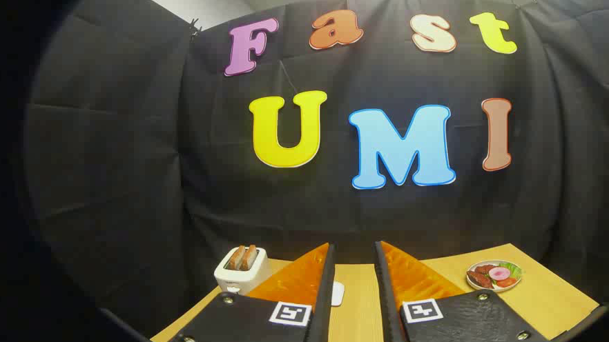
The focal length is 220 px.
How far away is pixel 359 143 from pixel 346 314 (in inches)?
17.04

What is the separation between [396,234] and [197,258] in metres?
0.68

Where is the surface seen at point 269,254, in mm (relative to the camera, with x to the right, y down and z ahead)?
(-116, 286, 620)

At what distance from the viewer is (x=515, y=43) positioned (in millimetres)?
309

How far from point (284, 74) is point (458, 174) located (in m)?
0.53

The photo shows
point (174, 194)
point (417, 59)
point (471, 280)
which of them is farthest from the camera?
point (174, 194)

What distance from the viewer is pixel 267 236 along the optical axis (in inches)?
24.09

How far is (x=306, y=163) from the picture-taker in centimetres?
54.9

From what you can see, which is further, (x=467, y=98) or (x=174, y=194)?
(x=174, y=194)

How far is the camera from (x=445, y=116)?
429mm

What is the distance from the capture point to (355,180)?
51.4cm

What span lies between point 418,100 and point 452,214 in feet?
1.12

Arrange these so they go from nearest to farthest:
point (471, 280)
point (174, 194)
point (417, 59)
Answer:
1. point (471, 280)
2. point (417, 59)
3. point (174, 194)

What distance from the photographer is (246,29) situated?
1.826ft

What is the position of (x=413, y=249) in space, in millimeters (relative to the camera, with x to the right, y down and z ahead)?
(271, 249, 503)

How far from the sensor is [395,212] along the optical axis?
50.1 centimetres

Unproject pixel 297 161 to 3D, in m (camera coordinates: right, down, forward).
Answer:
(-0.018, -0.026, 0.552)

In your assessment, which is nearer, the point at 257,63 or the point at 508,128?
the point at 508,128

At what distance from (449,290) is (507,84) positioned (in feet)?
2.07

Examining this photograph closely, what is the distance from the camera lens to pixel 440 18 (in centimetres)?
38.2

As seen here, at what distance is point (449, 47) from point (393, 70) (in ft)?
0.60

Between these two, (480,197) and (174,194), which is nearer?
(480,197)

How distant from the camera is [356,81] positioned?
1.587 ft
